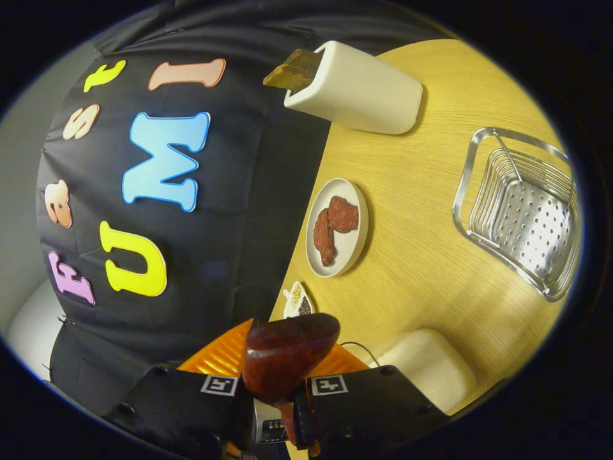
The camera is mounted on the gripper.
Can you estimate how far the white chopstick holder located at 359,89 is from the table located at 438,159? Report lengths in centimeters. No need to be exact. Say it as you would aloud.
fourteen centimetres

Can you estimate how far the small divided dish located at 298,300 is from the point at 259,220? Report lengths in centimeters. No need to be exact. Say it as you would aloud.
thirty-two centimetres

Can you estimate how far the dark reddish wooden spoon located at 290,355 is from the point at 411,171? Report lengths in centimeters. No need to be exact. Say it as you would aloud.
twenty-nine centimetres

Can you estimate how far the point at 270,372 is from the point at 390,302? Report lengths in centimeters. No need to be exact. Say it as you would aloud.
twenty-three centimetres

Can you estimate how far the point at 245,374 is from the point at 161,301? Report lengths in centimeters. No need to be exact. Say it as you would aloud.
eighty-two centimetres

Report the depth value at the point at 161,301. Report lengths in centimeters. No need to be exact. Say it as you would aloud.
sixty-one centimetres

